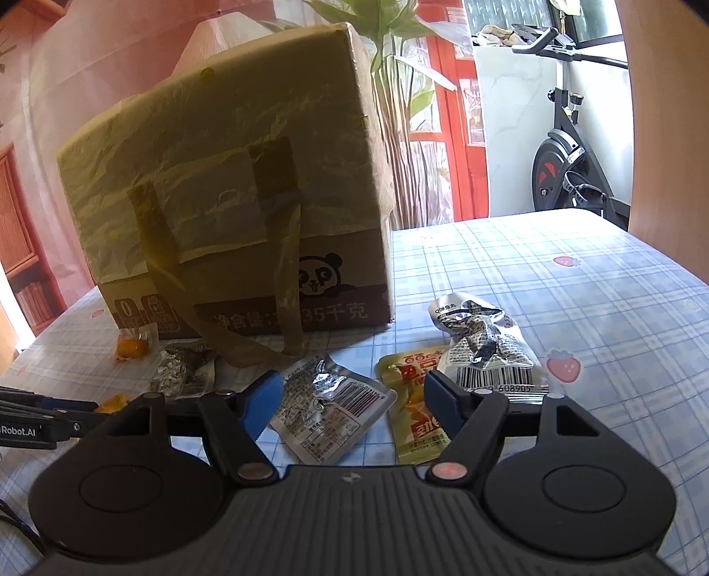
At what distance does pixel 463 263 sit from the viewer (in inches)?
12.98

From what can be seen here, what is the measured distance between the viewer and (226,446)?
6.4 cm

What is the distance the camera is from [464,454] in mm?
61

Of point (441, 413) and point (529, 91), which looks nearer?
point (441, 413)

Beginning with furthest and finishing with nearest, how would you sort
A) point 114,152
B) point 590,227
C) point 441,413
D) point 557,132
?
point 557,132
point 590,227
point 114,152
point 441,413

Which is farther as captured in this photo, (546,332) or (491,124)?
(491,124)

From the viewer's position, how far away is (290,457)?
165 millimetres

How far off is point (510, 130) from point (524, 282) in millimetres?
1481

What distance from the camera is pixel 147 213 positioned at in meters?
0.22

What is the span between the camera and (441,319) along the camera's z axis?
229 mm

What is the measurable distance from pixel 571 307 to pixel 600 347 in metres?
0.05

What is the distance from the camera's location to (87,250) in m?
0.25

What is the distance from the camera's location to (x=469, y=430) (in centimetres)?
7.0

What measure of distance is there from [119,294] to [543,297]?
1.284 ft

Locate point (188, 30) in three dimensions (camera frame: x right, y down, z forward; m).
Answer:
(-0.298, -0.491, 0.414)

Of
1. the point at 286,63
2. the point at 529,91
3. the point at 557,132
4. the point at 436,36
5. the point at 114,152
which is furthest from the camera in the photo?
the point at 529,91

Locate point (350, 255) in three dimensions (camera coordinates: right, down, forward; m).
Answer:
(0.000, -0.028, 0.231)

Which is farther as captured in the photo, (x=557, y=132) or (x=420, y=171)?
(x=557, y=132)

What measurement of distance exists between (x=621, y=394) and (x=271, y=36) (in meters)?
0.32

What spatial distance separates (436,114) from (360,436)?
617mm

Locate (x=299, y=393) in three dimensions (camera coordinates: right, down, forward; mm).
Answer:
(-32, 62, 203)

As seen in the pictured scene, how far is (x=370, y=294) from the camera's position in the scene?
9.65 inches

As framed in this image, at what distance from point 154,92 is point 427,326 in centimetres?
27.0
